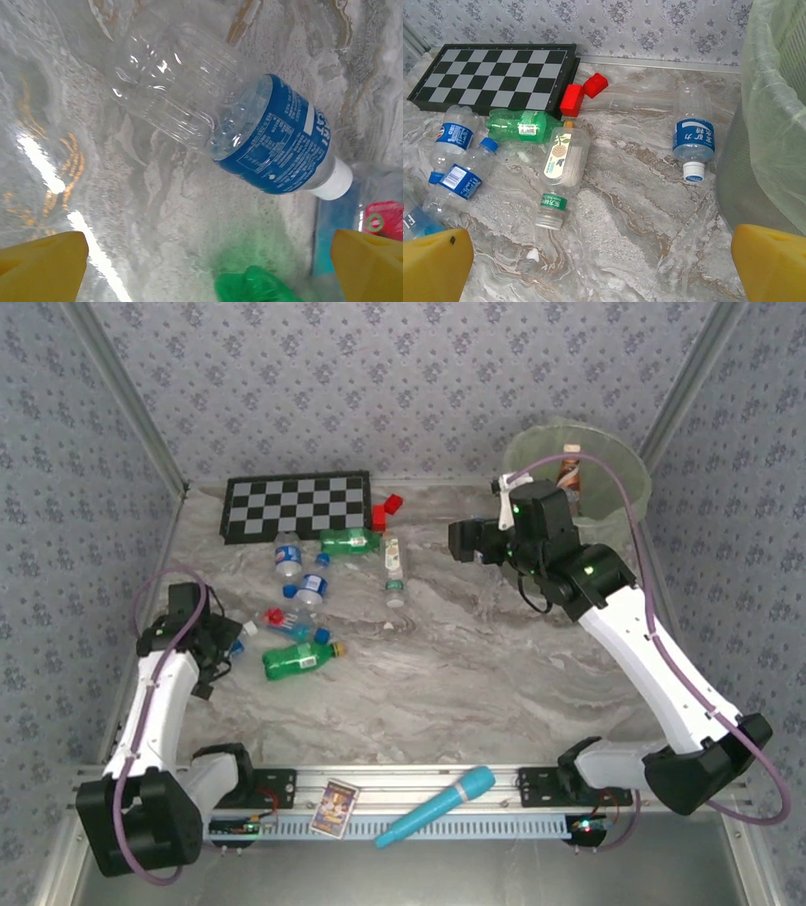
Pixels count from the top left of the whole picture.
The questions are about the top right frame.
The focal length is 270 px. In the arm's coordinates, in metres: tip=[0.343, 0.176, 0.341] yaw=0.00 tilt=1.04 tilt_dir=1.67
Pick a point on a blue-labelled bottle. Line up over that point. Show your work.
Blue-labelled bottle: at (694, 138)
Going straight down, the gripper lands at: (643, 293)
Error right in the picture ≈ 0.099 m
Error up in the picture ≈ 0.195 m
Picture right, in the arm's axes = (cos(yaw), sin(yaw)) = (cos(0.00), sin(0.00)) = (1.000, 0.000)
Picture up, in the arm's axes = (-sin(yaw), cos(yaw)) = (0.000, 1.000)
Move = error right · picture right + error up · picture up = 0.099 · (1.000, 0.000) + 0.195 · (0.000, 1.000) = (0.099, 0.195) m
New position = tip + move = (0.343, 0.176) + (0.099, 0.195) = (0.442, 0.371) m
Distance to move = √(0.099² + 0.195²) = 0.219 m
Already lined up (within 0.02 m)? 0.219 ≥ 0.02, so no
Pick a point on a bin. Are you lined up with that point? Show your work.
Bin: at (780, 99)
Going straight down, the gripper lands at: (643, 293)
Error right in the picture ≈ 0.102 m
Error up in the picture ≈ 0.081 m
Picture right, in the arm's axes = (cos(yaw), sin(yaw)) = (cos(0.00), sin(0.00)) = (1.000, 0.000)
Picture up, in the arm's axes = (-sin(yaw), cos(yaw)) = (0.000, 1.000)
Move = error right · picture right + error up · picture up = 0.102 · (1.000, 0.000) + 0.081 · (0.000, 1.000) = (0.102, 0.081) m
New position = tip + move = (0.343, 0.176) + (0.102, 0.081) = (0.445, 0.257) m
Distance to move = √(0.102² + 0.081²) = 0.130 m
Lined up (within 0.02 m)? 0.130 ≥ 0.02, so no
